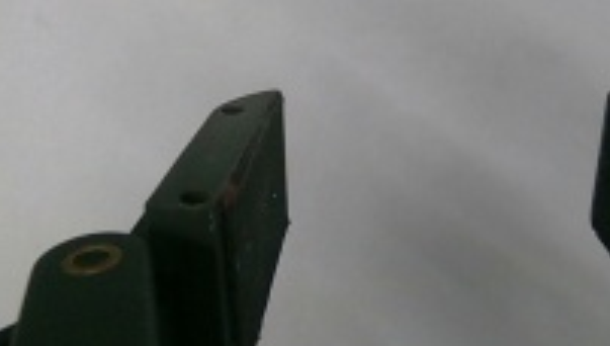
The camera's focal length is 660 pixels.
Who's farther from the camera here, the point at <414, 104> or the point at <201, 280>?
the point at <414, 104>
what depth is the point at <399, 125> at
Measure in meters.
0.152 meters
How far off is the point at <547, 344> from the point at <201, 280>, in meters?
0.098 meters
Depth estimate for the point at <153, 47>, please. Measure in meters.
0.161 meters
